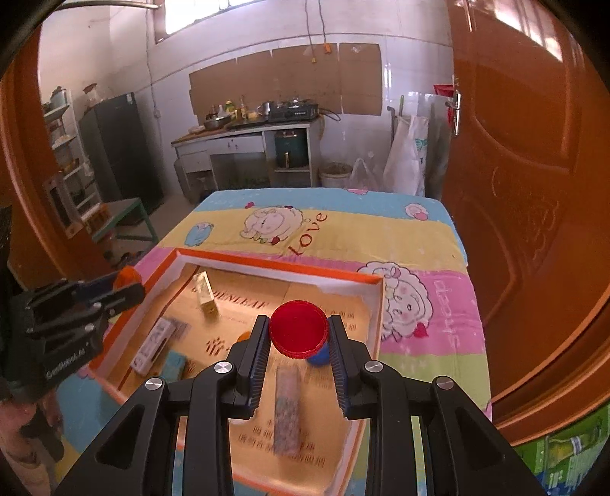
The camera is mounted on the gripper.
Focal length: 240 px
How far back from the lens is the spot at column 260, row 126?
~142.8 cm.
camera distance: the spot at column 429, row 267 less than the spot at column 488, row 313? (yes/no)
Yes.
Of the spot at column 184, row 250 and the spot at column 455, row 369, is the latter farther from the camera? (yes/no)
No.
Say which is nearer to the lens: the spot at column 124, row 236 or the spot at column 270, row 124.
The spot at column 270, row 124.
